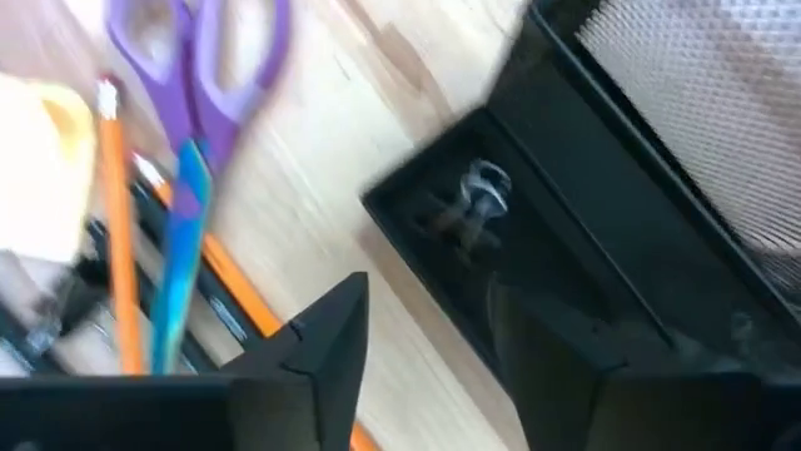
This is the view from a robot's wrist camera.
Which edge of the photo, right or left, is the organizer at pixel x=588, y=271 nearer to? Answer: right
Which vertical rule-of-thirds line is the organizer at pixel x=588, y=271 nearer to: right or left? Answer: right
